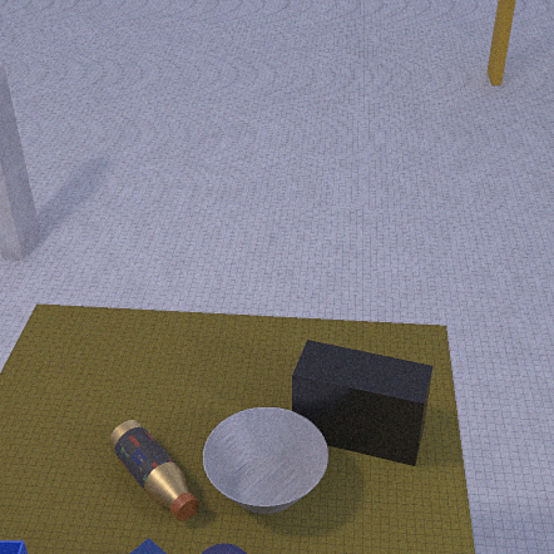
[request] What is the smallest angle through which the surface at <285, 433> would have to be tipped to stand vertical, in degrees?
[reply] Approx. 29 degrees.
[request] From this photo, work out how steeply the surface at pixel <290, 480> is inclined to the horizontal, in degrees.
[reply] Approx. 0 degrees.
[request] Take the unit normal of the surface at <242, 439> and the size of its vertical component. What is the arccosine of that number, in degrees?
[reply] Approx. 61 degrees.
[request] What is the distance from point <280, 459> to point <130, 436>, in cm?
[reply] Approx. 18.3 centimetres.
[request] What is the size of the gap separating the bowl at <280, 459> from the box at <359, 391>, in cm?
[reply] Approx. 0.9 centimetres.
